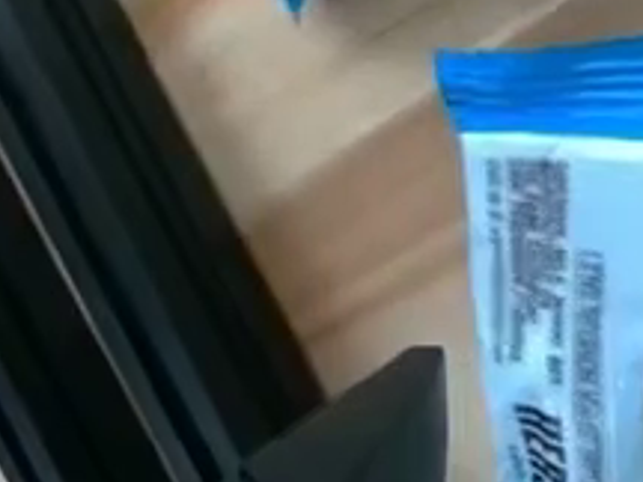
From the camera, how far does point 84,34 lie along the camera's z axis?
0.178 m

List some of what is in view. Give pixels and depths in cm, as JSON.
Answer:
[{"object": "blue-and-white candy bar", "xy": [578, 349], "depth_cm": 12.2}]

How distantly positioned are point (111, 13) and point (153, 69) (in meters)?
0.012

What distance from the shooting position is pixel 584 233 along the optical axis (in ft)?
0.395

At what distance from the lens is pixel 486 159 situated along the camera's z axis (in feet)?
0.427

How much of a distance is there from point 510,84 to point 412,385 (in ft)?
0.162

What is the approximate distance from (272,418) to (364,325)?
0.024 metres

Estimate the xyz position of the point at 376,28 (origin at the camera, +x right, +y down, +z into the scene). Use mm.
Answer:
(9, -31, 144)

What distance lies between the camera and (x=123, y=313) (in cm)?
17.4

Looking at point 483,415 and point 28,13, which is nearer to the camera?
point 483,415

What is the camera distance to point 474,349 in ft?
0.487

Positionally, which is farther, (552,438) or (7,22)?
(7,22)

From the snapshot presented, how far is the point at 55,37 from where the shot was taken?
0.174 m

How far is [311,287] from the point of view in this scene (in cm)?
16.8

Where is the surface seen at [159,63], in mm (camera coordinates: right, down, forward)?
(-27, -31, 177)

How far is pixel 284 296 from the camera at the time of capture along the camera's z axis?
173mm

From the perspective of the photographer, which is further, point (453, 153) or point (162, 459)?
point (162, 459)

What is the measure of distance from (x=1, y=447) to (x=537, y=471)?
0.118m
